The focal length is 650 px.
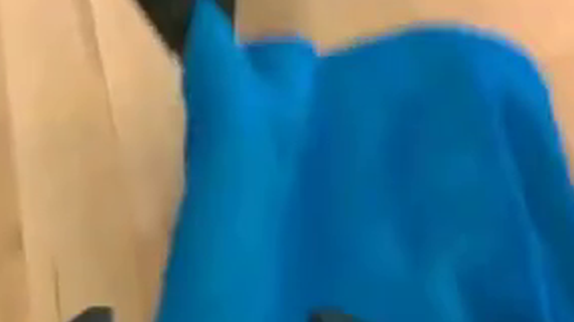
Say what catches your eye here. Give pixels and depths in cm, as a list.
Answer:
- towel (389, 246): 20.9 cm

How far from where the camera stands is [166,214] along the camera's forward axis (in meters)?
0.236

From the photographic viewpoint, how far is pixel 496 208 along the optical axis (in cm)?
20.5

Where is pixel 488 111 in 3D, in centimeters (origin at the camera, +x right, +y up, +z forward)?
(6.0, 1.4, 21.8)

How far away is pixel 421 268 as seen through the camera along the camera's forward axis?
20.3cm

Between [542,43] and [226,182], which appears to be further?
[542,43]

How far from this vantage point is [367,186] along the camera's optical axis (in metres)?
0.222

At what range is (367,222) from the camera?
0.705 feet

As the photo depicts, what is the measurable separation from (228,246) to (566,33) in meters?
0.140

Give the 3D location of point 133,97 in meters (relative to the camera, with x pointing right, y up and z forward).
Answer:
(-0.063, 0.026, 0.265)

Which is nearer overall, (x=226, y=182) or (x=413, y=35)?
(x=226, y=182)

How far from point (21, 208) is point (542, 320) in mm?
187

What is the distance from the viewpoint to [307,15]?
26.6 cm

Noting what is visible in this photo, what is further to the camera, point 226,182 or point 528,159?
point 528,159

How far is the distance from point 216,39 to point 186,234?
0.183 feet

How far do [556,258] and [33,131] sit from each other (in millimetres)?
199

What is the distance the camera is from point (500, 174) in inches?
8.20

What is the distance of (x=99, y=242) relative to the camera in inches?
9.31
